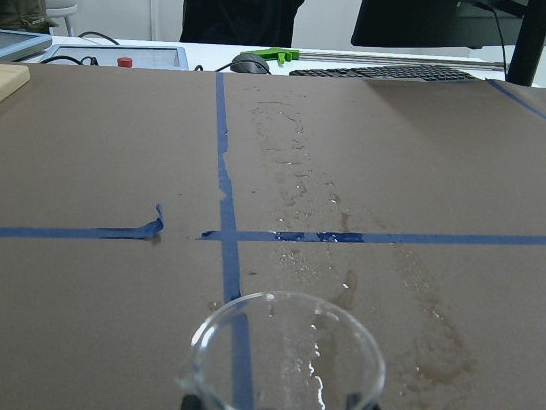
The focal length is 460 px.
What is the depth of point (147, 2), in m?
2.400
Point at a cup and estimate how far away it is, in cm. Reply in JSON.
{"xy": [276, 350], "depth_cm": 21.9}
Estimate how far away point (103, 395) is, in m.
0.191
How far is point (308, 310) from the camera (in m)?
0.242
